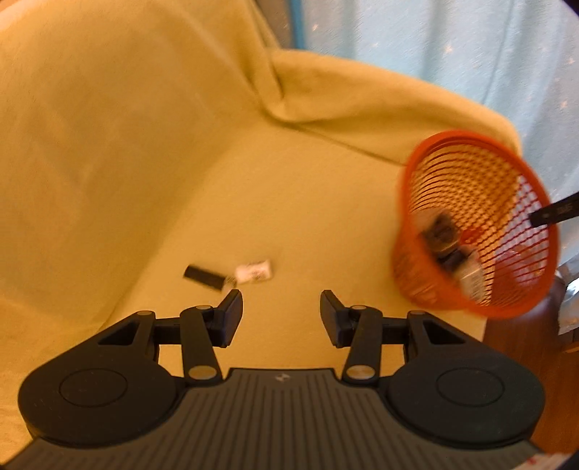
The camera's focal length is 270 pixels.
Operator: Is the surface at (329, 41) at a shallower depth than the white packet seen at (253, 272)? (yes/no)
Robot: no
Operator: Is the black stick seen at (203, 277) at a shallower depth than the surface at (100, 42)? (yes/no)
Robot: no
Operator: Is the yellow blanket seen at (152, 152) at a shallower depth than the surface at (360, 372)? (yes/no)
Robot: no
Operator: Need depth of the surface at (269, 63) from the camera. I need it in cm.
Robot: 40.4 centimeters
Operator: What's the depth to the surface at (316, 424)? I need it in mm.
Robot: 47 millimeters
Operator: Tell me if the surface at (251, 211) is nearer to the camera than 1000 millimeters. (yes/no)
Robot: yes
